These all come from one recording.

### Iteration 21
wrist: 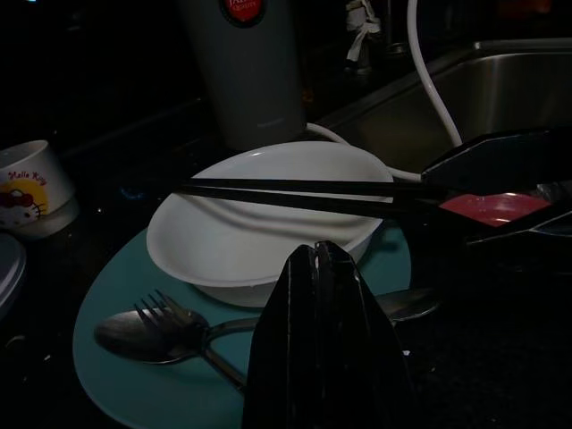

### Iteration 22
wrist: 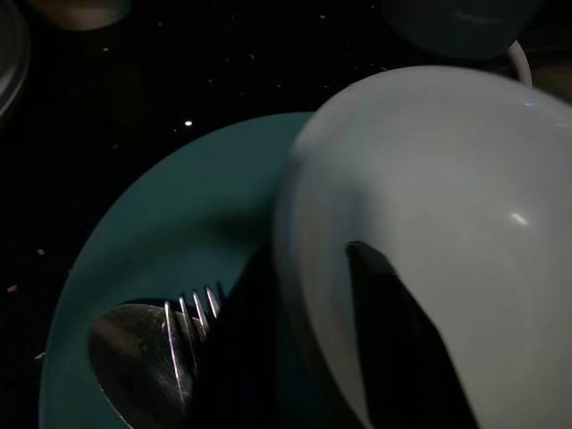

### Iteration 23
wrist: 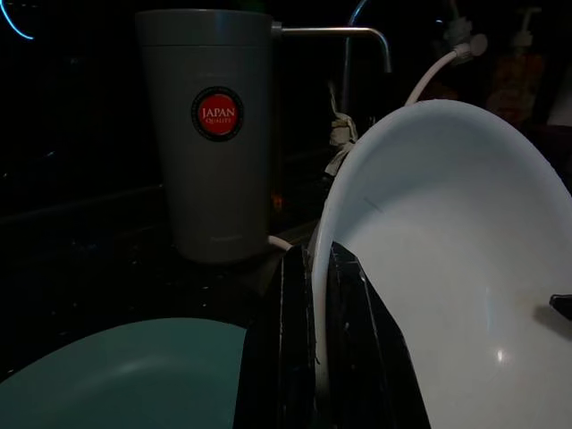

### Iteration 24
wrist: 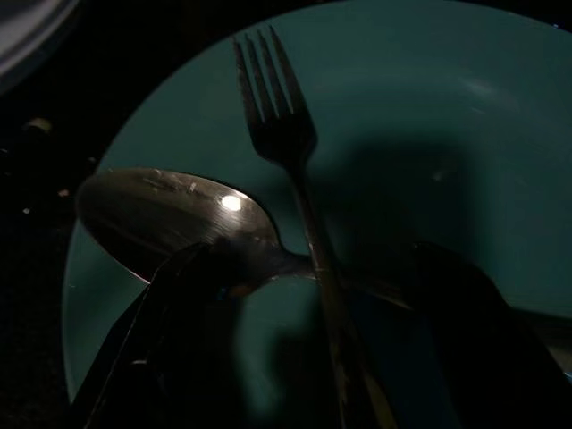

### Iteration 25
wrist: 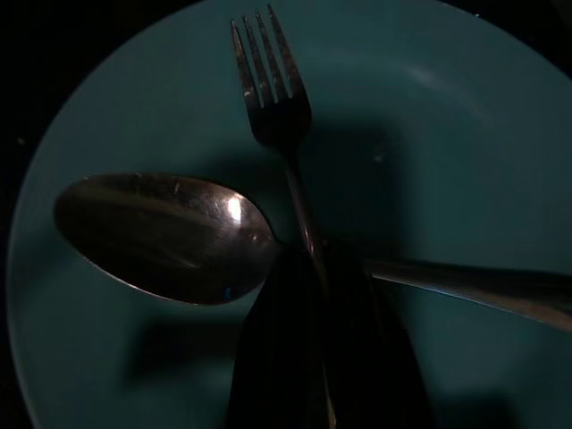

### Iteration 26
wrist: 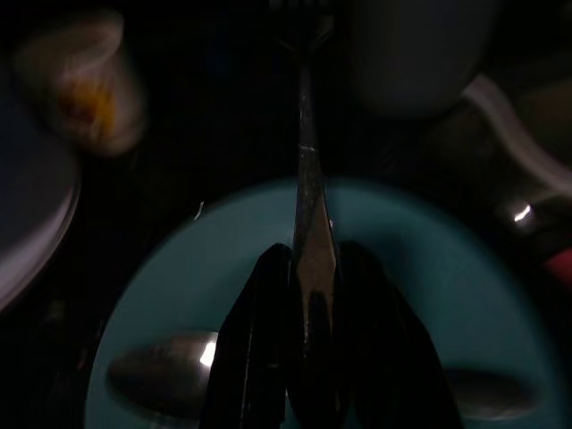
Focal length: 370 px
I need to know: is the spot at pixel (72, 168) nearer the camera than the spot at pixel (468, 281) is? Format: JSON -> {"answer": false}
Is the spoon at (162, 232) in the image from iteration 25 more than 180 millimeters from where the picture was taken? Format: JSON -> {"answer": false}
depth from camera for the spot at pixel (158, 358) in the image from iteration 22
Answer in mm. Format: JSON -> {"answer_mm": 120}
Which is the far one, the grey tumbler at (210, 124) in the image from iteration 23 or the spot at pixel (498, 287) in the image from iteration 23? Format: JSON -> {"answer": "grey tumbler at (210, 124) in the image from iteration 23"}
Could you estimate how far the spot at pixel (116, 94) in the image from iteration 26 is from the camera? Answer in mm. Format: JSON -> {"answer_mm": 300}
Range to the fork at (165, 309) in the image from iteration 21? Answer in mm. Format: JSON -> {"answer_mm": 222}
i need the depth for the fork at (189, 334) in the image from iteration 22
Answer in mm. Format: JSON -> {"answer_mm": 126}
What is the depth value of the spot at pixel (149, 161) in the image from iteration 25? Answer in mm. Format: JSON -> {"answer_mm": 130}
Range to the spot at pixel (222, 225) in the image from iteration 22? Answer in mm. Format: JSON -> {"answer_mm": 156}
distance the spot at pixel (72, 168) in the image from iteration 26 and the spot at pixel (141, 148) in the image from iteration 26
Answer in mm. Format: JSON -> {"answer_mm": 58}
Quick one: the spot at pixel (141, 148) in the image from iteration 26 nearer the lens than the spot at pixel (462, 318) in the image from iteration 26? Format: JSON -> {"answer": false}
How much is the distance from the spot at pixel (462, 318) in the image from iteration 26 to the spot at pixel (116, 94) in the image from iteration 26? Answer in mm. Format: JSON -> {"answer_mm": 297}
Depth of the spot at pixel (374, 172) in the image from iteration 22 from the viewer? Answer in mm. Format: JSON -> {"answer_mm": 141}
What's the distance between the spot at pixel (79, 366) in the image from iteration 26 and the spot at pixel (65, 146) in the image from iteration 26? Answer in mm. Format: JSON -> {"answer_mm": 193}
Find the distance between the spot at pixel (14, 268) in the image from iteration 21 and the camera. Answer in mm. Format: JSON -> {"answer_mm": 322}
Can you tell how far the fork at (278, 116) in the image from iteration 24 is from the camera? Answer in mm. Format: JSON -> {"answer_mm": 141}
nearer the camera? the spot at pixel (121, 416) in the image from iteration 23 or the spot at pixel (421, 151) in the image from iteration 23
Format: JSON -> {"answer": "spot at pixel (421, 151) in the image from iteration 23"}
